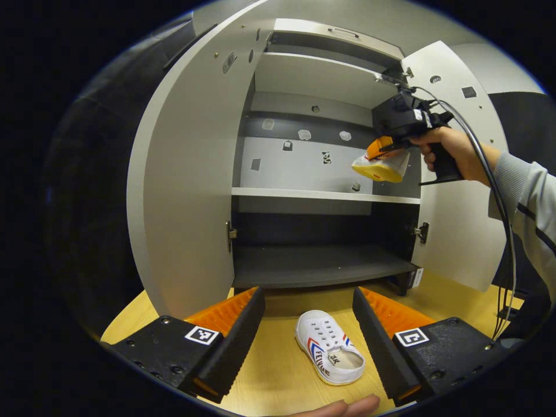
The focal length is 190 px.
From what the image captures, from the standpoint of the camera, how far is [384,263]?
38.1cm

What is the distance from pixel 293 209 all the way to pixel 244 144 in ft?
0.957

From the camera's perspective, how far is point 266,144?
1.873 feet

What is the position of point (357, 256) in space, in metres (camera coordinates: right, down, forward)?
(0.208, 0.147, 0.446)

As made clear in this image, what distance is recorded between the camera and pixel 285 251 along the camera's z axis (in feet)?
1.627

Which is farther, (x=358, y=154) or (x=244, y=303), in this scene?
(x=358, y=154)

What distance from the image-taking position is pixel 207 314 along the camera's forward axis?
9.5 centimetres

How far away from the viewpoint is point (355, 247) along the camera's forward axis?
523mm

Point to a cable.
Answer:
(498, 197)

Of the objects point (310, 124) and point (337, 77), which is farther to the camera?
point (310, 124)

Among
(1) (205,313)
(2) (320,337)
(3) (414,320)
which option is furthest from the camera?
(2) (320,337)

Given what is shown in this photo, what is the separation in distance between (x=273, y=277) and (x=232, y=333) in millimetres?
272

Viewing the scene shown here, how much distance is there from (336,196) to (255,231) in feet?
1.082

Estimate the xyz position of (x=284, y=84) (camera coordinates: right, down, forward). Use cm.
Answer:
(-0.1, -46.9, 49.1)

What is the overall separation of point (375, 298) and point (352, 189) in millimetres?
544

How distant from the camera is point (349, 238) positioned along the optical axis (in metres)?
0.595

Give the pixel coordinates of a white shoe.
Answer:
(329, 355)

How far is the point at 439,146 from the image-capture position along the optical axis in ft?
0.589

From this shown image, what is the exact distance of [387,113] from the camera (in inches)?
19.17
